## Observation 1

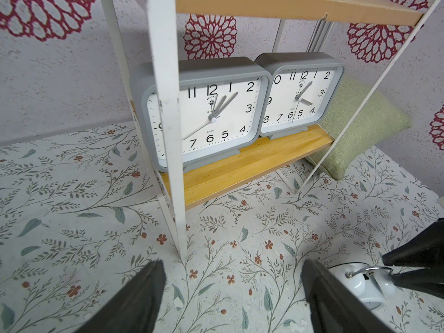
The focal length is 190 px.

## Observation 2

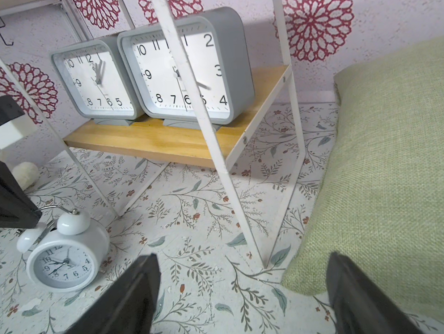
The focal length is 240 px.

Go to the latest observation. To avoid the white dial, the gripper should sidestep right.
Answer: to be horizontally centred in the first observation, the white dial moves left.
